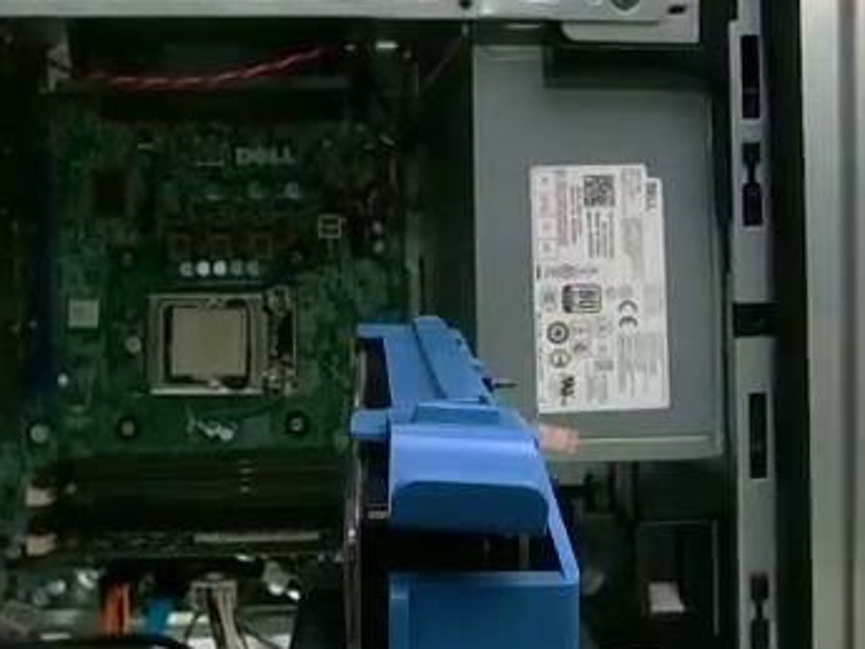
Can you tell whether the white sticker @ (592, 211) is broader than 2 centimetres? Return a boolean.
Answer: True
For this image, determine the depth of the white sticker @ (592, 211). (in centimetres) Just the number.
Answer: 31.5
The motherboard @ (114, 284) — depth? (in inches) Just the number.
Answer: 17.3
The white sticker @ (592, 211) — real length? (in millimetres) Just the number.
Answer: 77
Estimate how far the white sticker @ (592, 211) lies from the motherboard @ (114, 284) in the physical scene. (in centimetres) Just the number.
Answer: 22.6
